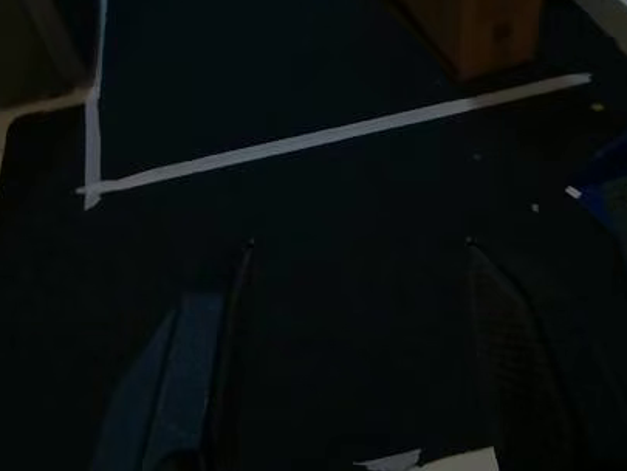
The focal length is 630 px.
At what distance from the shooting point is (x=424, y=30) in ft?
4.138

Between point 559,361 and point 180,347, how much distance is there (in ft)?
0.149

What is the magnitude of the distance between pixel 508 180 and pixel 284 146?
0.389m

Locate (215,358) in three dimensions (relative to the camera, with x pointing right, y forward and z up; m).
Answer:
(-0.012, 0.078, -0.015)

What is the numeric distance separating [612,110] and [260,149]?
2.010 ft

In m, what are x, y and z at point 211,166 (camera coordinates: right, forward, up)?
(-0.184, 1.134, 0.124)

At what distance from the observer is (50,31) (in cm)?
120.9

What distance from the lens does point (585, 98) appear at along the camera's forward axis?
112.0cm

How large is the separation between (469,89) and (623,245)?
408 mm

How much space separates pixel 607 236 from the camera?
94.3cm

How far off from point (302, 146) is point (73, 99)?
535 mm

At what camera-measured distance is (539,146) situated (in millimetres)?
1062

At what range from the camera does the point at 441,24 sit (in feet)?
3.877

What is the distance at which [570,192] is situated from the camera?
3.271 ft

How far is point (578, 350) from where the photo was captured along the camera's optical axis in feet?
0.263

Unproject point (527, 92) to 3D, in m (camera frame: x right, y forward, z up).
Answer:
(0.385, 1.146, 0.259)

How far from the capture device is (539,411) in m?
0.081
